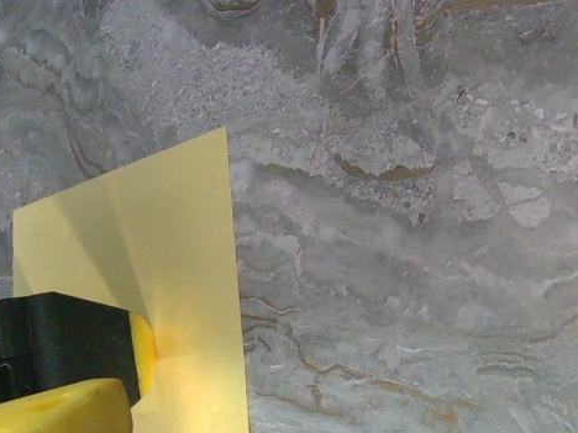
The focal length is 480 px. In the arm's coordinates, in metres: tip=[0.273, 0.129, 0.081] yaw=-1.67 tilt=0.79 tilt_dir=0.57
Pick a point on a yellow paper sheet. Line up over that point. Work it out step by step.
Yellow paper sheet: at (138, 238)
Spot straight below the gripper: (480, 356)
Error right in the picture: about -0.169 m
Error up in the picture: about 0.049 m
Picture right, in the arm's axes = (cos(yaw), sin(yaw)) = (cos(-1.67), sin(-1.67)) = (-0.099, -0.995)
Picture up, in the arm's axes = (-sin(yaw), cos(yaw)) = (0.995, -0.099)
Move = error right * picture right + error up * picture up = -0.169 * (-0.099, -0.995) + 0.049 * (0.995, -0.099) = (0.065, 0.163) m
Goal = tip + move = (0.273, 0.129) + (0.065, 0.163) = (0.338, 0.292) m
Distance to move = sqrt(0.065^2 + 0.163^2) = 0.175 m
Already lined up (within 0.02 m)? 0.175 >= 0.02, so no
